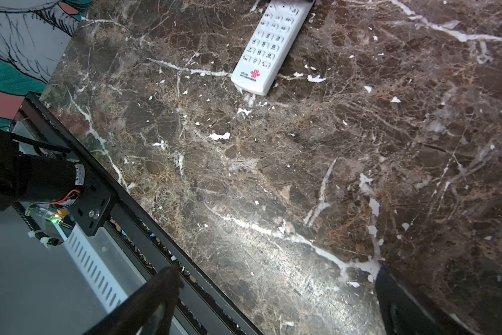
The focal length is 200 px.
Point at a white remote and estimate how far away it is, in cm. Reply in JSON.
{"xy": [256, 71], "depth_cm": 23.1}
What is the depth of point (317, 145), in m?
0.21
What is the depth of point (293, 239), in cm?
20.6
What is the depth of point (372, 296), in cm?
17.5
